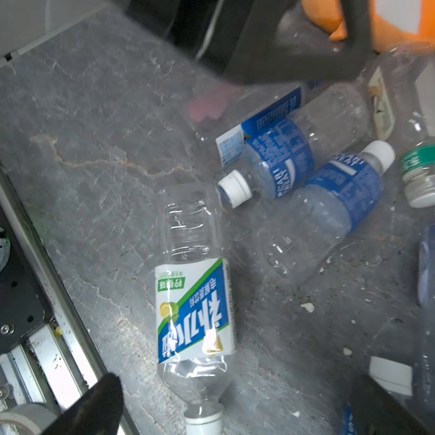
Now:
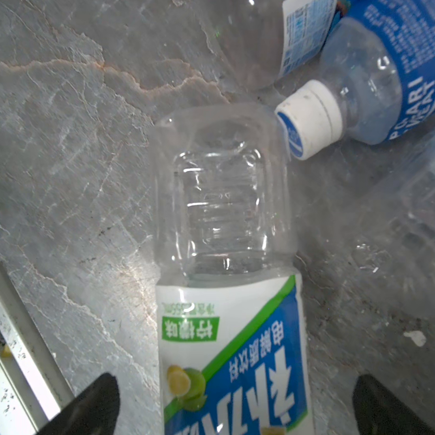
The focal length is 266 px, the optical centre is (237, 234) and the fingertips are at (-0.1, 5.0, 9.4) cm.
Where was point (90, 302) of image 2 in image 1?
[113, 296]
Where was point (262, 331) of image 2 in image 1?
[205, 283]
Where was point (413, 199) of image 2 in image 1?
[286, 225]
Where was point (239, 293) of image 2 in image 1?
[194, 265]
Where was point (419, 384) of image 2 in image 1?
[312, 335]
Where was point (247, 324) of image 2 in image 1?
[198, 280]
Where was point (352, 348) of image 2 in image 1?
[271, 315]
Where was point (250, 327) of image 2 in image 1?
[199, 281]
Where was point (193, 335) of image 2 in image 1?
[172, 286]
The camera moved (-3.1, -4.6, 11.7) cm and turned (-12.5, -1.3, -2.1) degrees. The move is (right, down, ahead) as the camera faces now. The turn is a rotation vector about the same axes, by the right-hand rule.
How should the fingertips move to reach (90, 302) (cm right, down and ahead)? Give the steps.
In image 1: (113, 296)
Lens distortion: small
With the camera's turn undone = (113, 296) rotated by (12.5, 1.3, 2.1) degrees = (122, 232)
Shift in y = 232 - 302 = -70 px
Pixels from centre = 232 - 234 = -2 px
Depth = (focal length * move down - pixels from centre * move ahead) / shift = (266 * (-4.6) - (-2) * 11.7) / (-70) = (-1223.6 - (-23.4)) / (-70) = -1200.2 / (-70) = 17.1 cm
Right of the camera ~ -9.4 cm
Down from the camera ~ 4.1 cm
From the fingertips = (right, down, depth) - fingertips = (-9.4, 4.1, 17.1) - (-0.1, 5.0, 9.4) = (-9.3, -0.9, 7.7) cm
Is that point where the fingertips would close? no
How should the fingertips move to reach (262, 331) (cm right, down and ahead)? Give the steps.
In image 1: (205, 283)
Lens distortion: small
With the camera's turn undone = (205, 283) rotated by (12.5, 1.3, 2.1) degrees = (211, 223)
Shift in y = 223 - 331 = -108 px
Pixels from centre = 223 - 234 = -11 px
Depth = (focal length * move down - pixels from centre * move ahead) / shift = (266 * (-4.6) - (-11) * 11.7) / (-108) = (-1223.6 - (-128.7)) / (-108) = -1094.9 / (-108) = 10.1 cm
Right of the camera ~ 1.0 cm
Down from the camera ~ 3.5 cm
From the fingertips = (right, down, depth) - fingertips = (1.0, 3.5, 10.1) - (-0.1, 5.0, 9.4) = (1.1, -1.5, 0.7) cm
Is that point where the fingertips would close? maybe
